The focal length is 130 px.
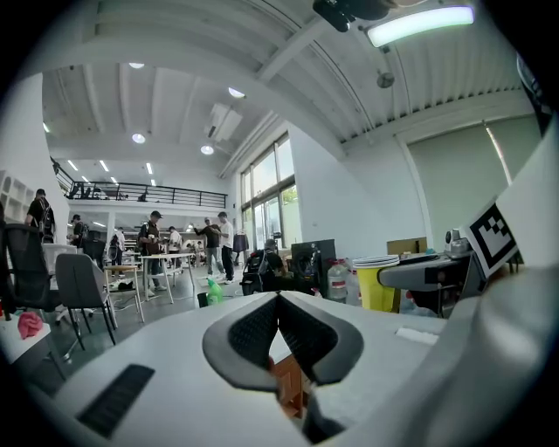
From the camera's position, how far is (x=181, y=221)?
4.97 m

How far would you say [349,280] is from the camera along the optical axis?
4.863ft

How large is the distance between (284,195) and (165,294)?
147.81 inches

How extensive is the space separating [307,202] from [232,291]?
2.41 m

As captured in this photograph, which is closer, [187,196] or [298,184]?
[298,184]

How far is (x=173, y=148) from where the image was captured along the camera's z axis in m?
4.54

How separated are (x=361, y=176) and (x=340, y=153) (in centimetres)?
56.4

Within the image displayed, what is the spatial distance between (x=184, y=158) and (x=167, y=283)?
19.076ft

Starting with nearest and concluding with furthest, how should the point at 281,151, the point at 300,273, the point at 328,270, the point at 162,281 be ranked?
the point at 328,270 < the point at 300,273 < the point at 162,281 < the point at 281,151

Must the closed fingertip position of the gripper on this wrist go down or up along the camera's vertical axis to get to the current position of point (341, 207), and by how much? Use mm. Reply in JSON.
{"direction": "up", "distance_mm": 363}

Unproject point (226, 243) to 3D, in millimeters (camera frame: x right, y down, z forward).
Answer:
(-1208, 448, 2929)

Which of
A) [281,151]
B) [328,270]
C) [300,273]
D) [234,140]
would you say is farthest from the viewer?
[234,140]

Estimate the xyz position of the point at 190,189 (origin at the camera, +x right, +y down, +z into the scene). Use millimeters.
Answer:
(-3974, -1549, 5229)

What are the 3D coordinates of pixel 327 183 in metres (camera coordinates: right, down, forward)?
(0.979, -0.813, 2.503)

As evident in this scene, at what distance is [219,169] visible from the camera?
238.53 inches

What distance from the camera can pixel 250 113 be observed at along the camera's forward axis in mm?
3712

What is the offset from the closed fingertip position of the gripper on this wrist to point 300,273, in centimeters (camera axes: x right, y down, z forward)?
(36.1, 77.2, 197.0)

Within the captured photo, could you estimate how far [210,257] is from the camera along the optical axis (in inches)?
125.72

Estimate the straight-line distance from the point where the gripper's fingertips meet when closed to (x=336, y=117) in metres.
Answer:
2.38

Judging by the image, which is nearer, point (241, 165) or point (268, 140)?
point (268, 140)

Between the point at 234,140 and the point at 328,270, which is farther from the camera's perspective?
the point at 234,140

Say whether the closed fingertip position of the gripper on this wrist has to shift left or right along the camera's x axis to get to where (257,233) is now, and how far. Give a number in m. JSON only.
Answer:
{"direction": "left", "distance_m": 0.813}

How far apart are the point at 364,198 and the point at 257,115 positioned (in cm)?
442.5

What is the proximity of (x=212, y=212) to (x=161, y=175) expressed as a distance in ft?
9.56

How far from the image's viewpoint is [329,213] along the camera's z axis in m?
2.47

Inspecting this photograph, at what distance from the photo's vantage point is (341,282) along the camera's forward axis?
1614mm

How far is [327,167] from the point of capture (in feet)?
8.13
